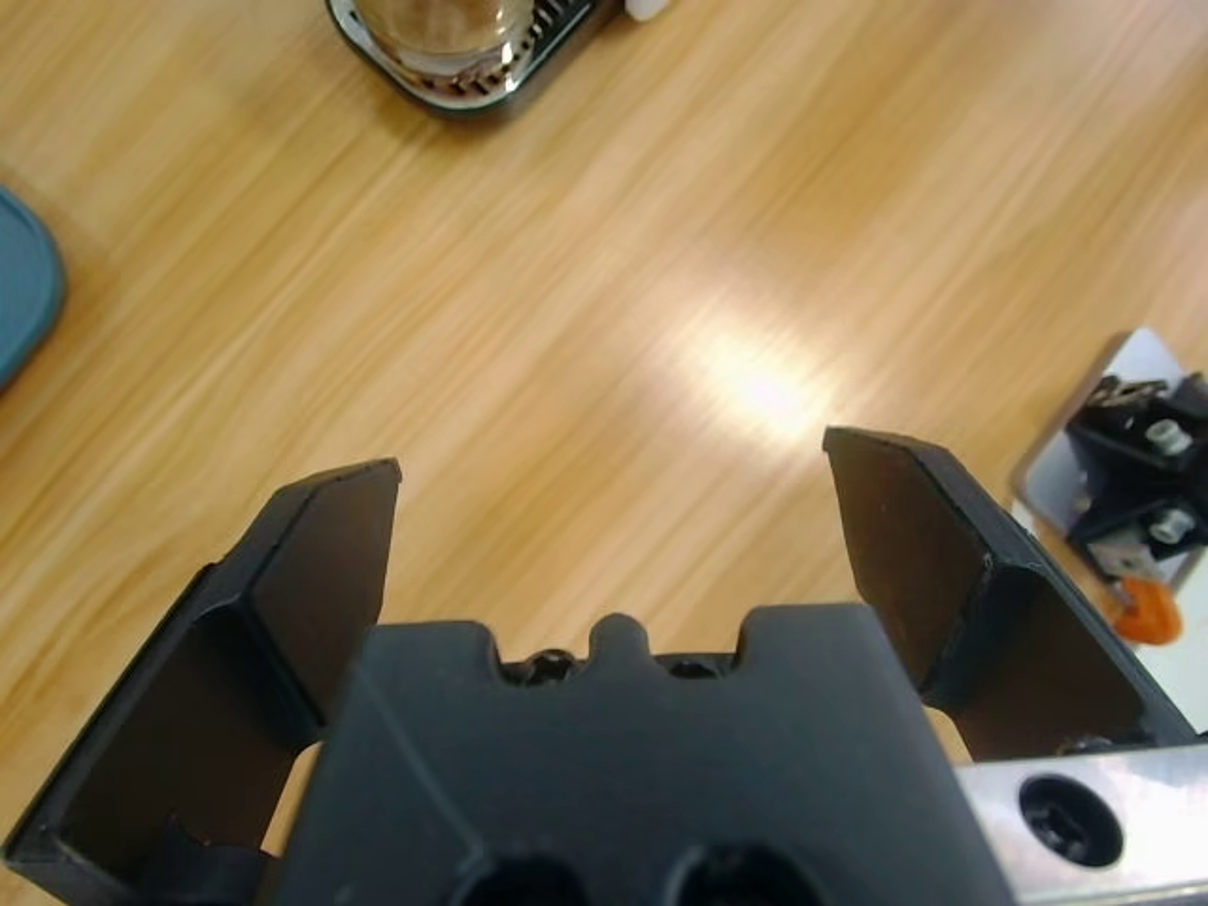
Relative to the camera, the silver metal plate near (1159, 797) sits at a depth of 4.7 centimeters.
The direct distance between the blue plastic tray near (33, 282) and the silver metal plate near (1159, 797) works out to 33.2 centimeters.
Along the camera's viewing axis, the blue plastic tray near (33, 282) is 20.7 centimeters out.
